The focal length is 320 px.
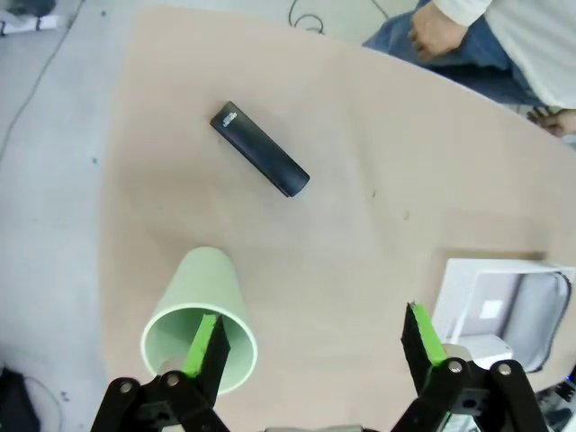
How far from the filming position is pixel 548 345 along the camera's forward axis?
16.59 inches

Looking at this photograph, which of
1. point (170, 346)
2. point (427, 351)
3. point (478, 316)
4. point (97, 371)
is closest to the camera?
point (427, 351)

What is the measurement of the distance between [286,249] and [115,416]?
314 mm

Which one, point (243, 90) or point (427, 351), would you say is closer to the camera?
point (427, 351)

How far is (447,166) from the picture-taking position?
0.40 m

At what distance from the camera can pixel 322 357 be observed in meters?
0.44

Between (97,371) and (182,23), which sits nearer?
(182,23)

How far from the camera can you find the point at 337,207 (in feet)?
1.25

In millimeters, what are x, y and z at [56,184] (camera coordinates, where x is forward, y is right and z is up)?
(1078, -979, 196)

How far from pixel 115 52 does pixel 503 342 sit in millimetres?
1481

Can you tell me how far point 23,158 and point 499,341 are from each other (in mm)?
1684

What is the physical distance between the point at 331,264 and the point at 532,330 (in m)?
0.40

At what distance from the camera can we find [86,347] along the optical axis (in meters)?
1.29

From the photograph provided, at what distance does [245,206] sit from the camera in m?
0.36

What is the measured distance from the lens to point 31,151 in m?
1.01

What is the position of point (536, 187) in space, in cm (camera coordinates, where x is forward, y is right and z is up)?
(44.5, 41.4, 7.5)

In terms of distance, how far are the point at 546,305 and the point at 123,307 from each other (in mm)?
649

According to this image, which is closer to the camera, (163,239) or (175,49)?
(175,49)

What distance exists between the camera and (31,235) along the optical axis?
43.44 inches

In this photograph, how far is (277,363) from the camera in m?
0.43

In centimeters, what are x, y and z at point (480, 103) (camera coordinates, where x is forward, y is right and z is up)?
(38.2, 26.1, 18.1)

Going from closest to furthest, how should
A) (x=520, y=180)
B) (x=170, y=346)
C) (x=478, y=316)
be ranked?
(x=170, y=346)
(x=520, y=180)
(x=478, y=316)

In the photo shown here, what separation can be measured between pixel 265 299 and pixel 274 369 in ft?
0.38
